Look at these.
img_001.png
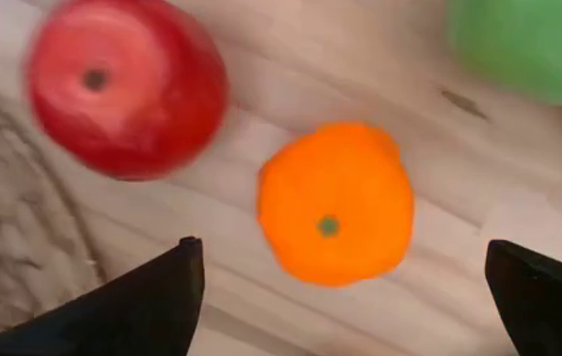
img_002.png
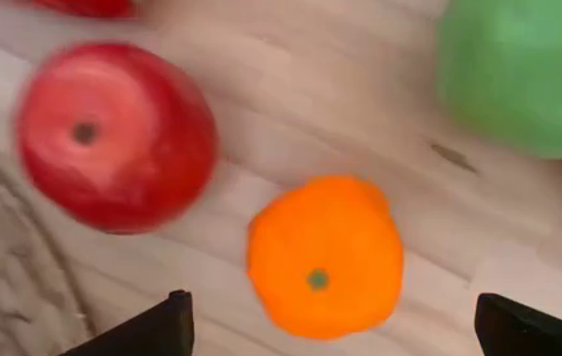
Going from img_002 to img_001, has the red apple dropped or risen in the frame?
risen
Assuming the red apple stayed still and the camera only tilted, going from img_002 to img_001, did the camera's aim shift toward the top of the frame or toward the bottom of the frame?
toward the bottom of the frame
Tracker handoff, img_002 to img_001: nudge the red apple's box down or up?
up
